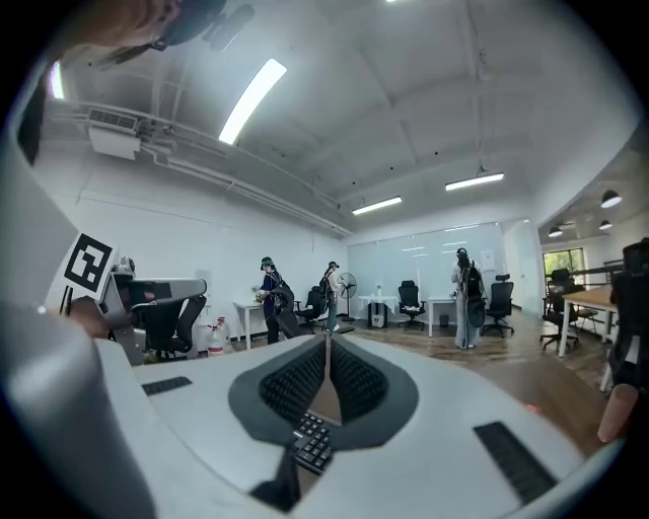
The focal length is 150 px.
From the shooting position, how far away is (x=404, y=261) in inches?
149.11

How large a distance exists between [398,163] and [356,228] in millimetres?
2344

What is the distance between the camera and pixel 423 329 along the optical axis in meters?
2.805

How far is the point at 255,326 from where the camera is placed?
105.31 inches

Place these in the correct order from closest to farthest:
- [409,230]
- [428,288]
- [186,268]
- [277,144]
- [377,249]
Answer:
1. [186,268]
2. [277,144]
3. [428,288]
4. [409,230]
5. [377,249]

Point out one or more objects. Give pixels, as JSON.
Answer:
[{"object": "keyboard keys", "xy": [312, 443]}]

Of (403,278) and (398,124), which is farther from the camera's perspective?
(403,278)

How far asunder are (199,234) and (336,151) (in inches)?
112.64

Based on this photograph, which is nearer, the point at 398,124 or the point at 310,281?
the point at 398,124

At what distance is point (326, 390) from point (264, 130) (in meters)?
3.392

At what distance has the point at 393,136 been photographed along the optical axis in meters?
2.258

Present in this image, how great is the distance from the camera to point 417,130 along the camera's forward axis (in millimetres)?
2026

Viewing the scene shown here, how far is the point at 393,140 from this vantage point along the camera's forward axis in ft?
7.708

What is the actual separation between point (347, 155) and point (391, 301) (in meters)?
3.287

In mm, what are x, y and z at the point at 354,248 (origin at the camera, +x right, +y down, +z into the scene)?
(828, -358, 4832)

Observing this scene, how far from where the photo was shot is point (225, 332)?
1.864 metres

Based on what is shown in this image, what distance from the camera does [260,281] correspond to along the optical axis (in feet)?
9.478

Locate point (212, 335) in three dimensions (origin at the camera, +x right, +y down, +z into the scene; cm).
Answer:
(-148.8, 96.3, 157.2)
